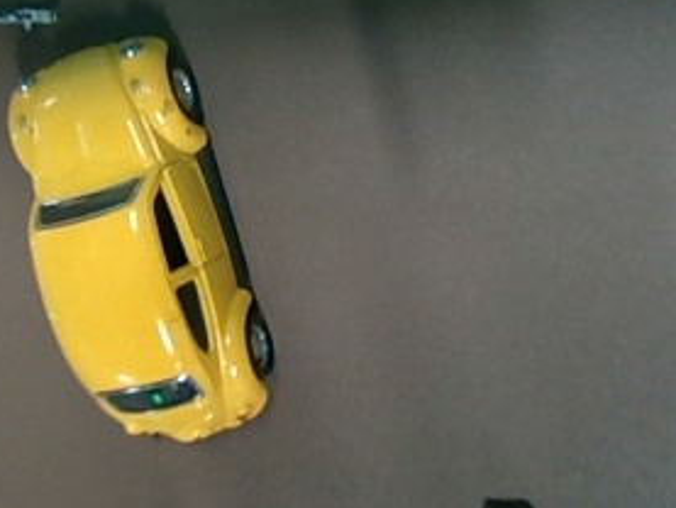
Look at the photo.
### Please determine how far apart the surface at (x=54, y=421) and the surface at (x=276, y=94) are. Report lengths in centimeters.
12.0 centimeters

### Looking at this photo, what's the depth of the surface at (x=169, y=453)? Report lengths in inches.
10.8 inches

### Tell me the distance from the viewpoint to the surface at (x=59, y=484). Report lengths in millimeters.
285 millimeters

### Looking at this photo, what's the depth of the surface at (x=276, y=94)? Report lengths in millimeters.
242 millimeters

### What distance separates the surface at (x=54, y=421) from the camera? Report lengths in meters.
0.280 meters

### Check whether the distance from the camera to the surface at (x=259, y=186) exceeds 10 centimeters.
yes

